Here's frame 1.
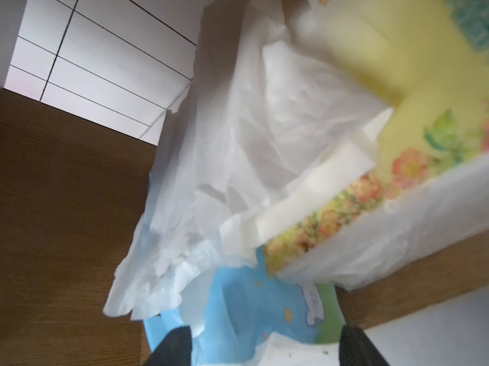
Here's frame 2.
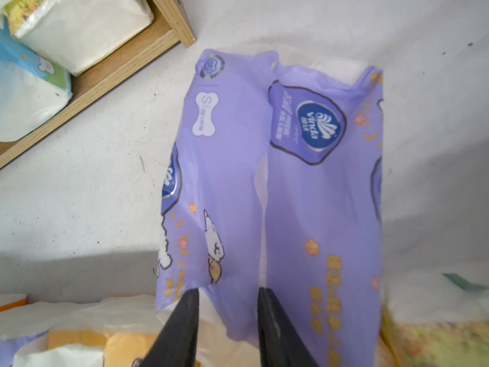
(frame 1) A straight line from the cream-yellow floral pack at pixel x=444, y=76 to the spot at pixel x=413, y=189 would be 0.9 inches long.
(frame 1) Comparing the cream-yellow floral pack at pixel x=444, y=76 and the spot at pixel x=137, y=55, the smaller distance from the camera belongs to the cream-yellow floral pack at pixel x=444, y=76.
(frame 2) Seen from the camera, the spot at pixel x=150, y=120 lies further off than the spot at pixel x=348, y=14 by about 1.2 inches.
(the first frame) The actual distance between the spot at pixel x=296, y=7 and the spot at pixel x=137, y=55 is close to 15.8 inches.
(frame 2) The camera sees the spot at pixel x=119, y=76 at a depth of 6.9 inches.
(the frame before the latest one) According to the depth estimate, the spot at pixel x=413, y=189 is 2.3 inches from the camera.
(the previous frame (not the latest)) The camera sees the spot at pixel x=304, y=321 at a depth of 3.6 inches.
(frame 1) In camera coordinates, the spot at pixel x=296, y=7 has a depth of 3.4 inches.
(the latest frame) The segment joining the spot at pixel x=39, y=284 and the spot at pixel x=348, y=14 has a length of 13.6 inches.
